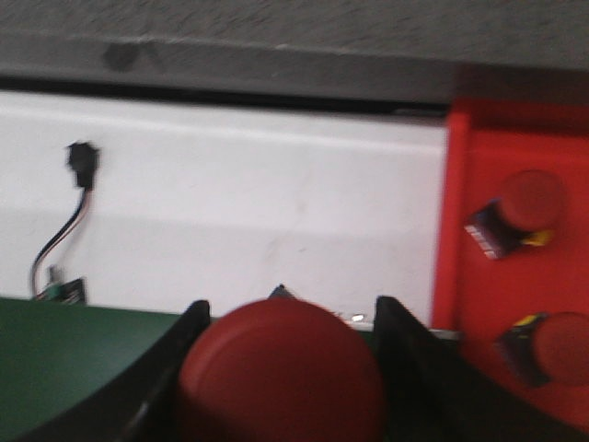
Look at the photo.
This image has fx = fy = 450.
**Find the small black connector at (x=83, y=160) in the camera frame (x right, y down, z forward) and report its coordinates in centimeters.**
(-17.4, -4.2, 38.1)

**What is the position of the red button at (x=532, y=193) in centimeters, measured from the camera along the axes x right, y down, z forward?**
(14.0, -1.0, 26.5)

